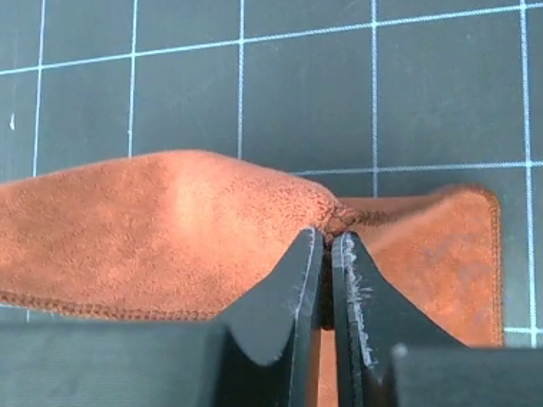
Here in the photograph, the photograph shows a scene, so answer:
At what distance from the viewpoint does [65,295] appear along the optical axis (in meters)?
0.24

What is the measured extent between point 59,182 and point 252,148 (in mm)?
214

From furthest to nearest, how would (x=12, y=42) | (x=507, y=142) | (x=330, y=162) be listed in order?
(x=12, y=42) → (x=330, y=162) → (x=507, y=142)

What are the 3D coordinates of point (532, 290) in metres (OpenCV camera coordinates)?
(0.169, 0.057, 0.349)

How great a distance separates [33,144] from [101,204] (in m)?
0.34

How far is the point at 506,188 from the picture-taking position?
35.8 centimetres

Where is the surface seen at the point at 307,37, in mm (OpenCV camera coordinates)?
(28, -127, 424)

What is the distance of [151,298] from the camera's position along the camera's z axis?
0.22 meters

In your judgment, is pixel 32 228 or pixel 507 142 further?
pixel 507 142

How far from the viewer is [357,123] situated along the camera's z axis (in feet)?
1.32

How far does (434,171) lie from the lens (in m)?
0.38

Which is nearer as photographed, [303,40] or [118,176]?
[118,176]

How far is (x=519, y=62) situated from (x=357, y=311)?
327 millimetres

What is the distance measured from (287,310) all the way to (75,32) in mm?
496

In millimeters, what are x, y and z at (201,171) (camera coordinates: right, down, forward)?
(-25, -12, 211)

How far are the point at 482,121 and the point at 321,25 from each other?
0.466 feet

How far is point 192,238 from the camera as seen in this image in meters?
0.22

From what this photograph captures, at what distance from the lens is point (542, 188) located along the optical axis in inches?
13.70

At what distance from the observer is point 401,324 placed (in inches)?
3.26

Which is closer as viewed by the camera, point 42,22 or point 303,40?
point 303,40

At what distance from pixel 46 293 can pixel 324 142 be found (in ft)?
0.76

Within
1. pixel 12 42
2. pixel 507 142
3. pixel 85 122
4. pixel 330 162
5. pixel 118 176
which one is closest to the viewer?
pixel 118 176

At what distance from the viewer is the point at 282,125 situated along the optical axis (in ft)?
1.41
